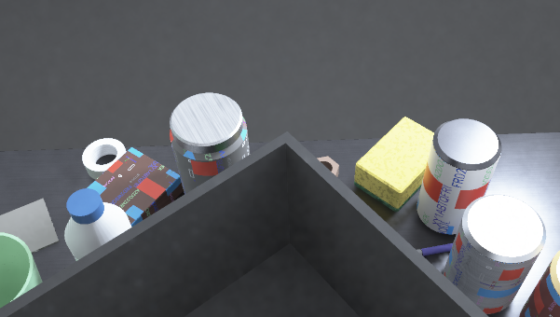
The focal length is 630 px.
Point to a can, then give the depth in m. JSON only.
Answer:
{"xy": [457, 172], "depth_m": 0.602}

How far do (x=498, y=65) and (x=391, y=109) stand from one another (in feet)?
1.12

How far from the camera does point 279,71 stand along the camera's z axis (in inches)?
68.75

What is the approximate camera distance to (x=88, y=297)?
20.03 inches

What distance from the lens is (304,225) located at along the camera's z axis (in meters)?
0.62

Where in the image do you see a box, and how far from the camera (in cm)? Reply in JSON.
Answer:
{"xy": [138, 186], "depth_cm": 70.9}

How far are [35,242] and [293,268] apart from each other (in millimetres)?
287

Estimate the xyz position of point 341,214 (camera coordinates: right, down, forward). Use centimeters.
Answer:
(5.3, 4.8, 53.6)

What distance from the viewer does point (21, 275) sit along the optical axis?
24.60 inches

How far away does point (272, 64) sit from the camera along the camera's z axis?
1.76 meters

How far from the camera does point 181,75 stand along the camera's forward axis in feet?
5.74

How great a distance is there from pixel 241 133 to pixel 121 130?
1058 millimetres

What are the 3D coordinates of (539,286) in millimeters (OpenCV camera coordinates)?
(234, 116, 564)

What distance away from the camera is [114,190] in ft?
2.32

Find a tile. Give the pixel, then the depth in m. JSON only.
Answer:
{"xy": [27, 226], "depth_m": 0.711}

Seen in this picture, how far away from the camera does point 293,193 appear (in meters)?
0.60
